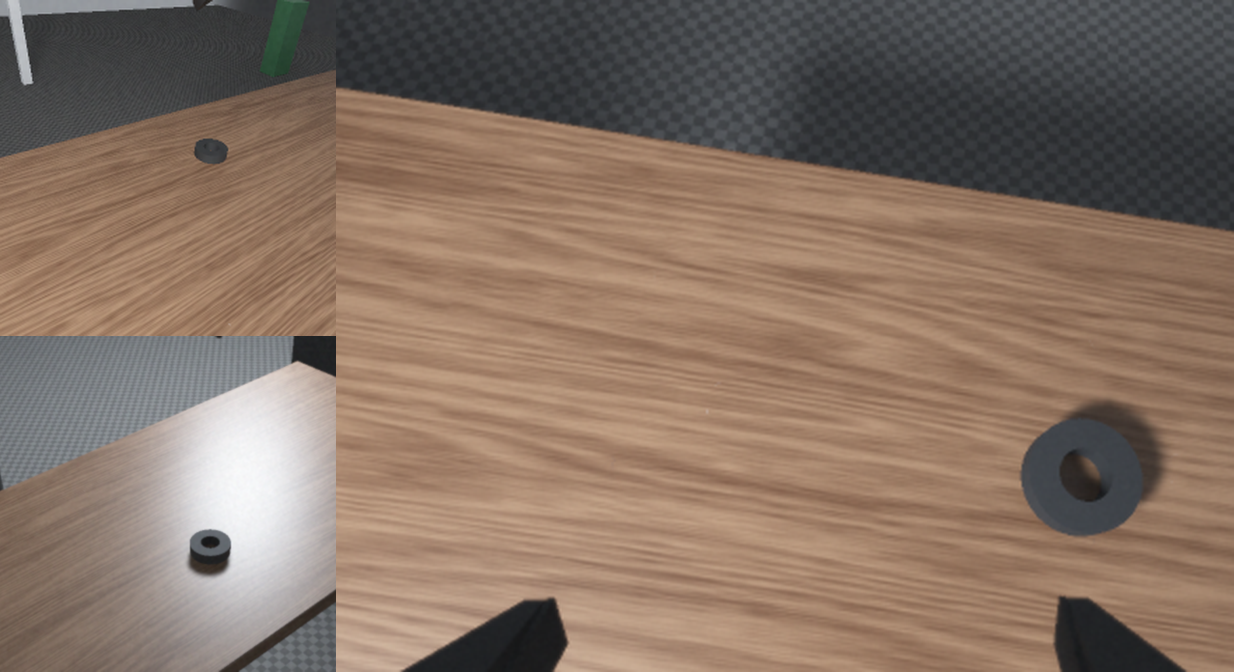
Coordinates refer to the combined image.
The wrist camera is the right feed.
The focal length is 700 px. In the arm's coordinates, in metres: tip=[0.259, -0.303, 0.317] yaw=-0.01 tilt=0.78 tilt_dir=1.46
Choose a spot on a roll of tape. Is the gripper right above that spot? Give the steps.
Roll of tape: at (1104, 458)
Where the gripper would land if it went straight down: (822, 608)
Gap right in the image ≈ 0.165 m
Gap up in the image ≈ 0.085 m
Image right, in the arm's axes = (cos(yaw), sin(yaw)) = (cos(-0.01), sin(-0.01)) = (1.000, -0.010)
Image up, in the arm's axes = (-sin(yaw), cos(yaw)) = (0.010, 1.000)
Move = gap right * image right + gap up * image up = 0.165 * (1.000, -0.010) + 0.085 * (0.010, 1.000) = (0.166, 0.083) m
Target = tip + move = (0.259, -0.303) + (0.166, 0.083) = (0.425, -0.220) m
Length of the move = sqrt(0.166^2 + 0.083^2) = 0.186 m
Lined up (within 0.02 m)? 0.186 >= 0.02, so no
